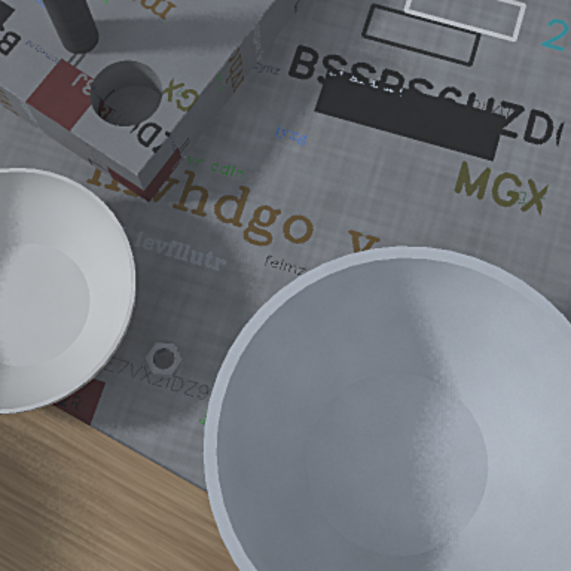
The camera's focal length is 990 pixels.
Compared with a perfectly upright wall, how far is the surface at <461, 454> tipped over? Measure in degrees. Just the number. 90
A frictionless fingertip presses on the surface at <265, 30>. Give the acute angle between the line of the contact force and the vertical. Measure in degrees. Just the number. 90
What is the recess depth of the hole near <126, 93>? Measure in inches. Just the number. 0.9
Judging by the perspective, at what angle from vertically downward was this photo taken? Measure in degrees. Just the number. 16
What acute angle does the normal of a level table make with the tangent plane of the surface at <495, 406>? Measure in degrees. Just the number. 38
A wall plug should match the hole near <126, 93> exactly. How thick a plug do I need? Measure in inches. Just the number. 1.2
